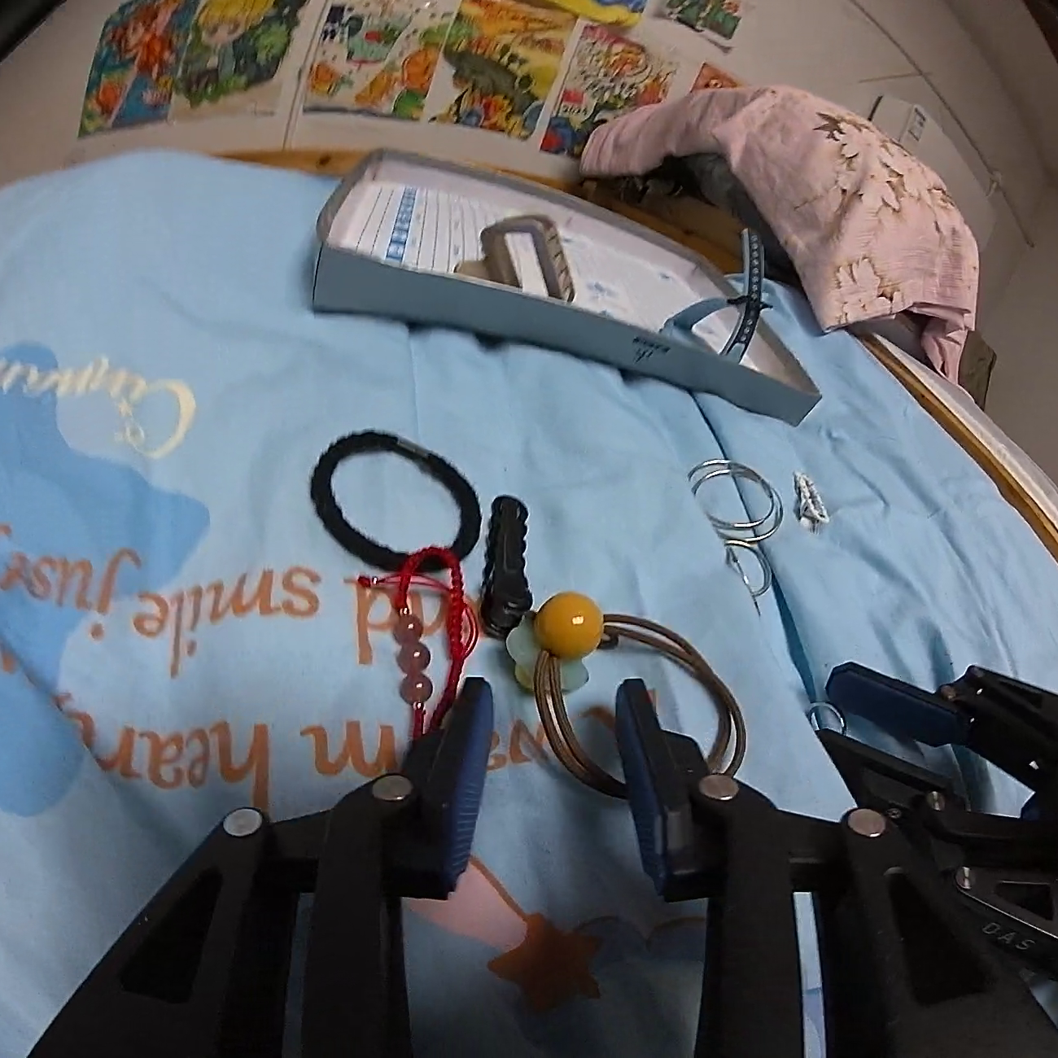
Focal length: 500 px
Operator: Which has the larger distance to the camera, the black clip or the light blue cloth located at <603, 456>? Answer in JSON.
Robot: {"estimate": "light blue cloth"}
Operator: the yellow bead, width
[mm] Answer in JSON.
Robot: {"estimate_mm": 18}
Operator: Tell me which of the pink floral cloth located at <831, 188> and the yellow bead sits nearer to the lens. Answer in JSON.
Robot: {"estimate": "yellow bead"}
